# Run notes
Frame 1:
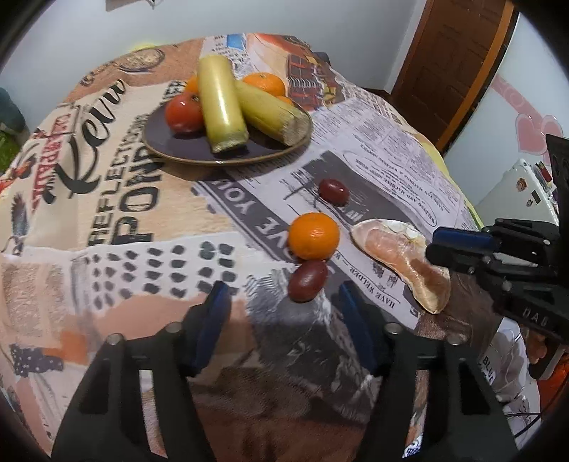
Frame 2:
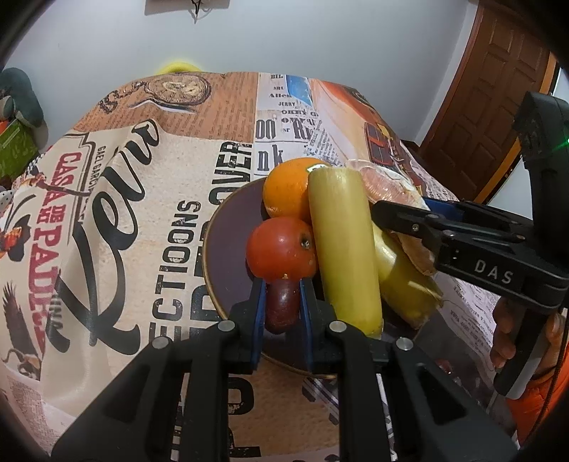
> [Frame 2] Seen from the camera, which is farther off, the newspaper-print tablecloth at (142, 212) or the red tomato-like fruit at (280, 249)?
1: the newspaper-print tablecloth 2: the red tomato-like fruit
1
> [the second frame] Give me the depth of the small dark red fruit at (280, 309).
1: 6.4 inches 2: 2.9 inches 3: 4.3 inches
3
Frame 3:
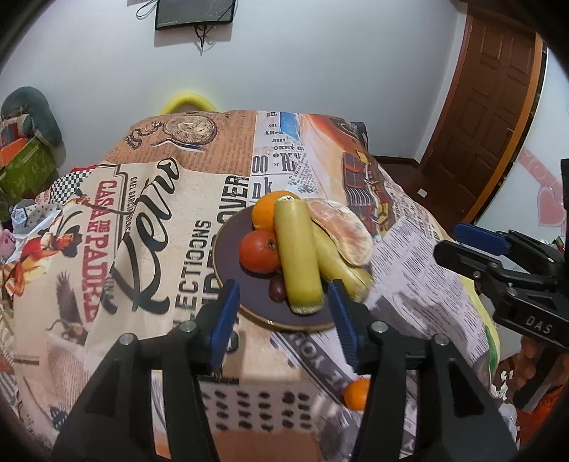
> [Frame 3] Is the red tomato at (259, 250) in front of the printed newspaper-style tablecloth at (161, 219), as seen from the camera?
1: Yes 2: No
1
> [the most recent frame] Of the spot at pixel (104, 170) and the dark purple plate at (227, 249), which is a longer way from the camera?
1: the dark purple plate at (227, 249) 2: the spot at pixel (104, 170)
2
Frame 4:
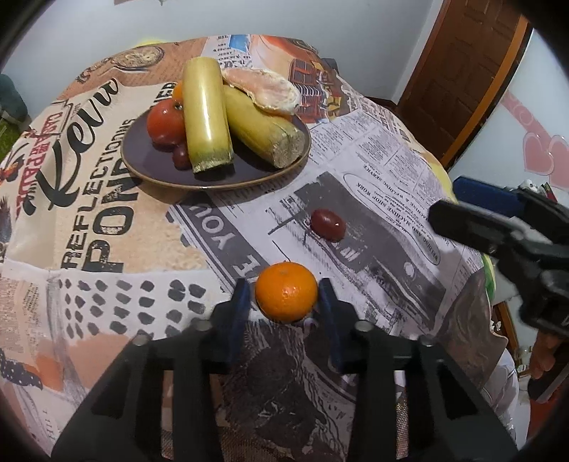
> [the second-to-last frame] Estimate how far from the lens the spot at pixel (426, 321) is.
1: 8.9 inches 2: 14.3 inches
1
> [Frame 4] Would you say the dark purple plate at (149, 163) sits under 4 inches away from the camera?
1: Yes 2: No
2
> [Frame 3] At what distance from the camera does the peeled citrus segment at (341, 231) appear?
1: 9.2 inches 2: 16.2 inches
1
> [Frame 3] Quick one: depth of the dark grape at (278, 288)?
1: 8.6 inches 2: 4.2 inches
1
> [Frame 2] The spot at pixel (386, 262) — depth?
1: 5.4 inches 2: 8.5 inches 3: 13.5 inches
1
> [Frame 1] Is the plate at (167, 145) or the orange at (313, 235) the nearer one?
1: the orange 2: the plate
1
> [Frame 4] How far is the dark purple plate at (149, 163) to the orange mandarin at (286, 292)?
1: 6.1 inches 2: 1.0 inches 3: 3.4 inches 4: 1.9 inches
1
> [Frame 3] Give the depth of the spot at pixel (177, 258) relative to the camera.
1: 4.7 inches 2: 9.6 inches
2
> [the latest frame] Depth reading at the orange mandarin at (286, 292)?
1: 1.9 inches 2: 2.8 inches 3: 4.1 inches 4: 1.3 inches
3
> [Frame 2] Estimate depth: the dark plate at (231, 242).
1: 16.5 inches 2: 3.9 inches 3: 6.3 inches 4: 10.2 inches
3
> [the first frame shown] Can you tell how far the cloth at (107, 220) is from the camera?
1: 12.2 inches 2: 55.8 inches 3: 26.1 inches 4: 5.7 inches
4
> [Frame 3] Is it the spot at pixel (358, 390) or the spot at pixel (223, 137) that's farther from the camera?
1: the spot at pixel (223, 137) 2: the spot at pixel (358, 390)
1
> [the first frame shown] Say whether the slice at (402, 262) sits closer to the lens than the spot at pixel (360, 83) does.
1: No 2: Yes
2
